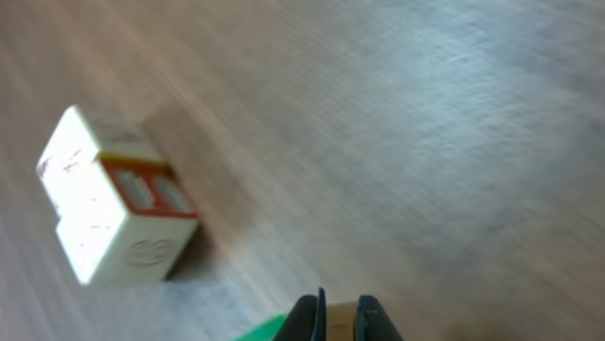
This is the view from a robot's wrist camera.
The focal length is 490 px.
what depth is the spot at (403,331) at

12 cm

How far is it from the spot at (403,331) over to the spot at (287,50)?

9 cm

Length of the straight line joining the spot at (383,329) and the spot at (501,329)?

5 cm

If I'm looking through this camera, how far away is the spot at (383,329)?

8 cm

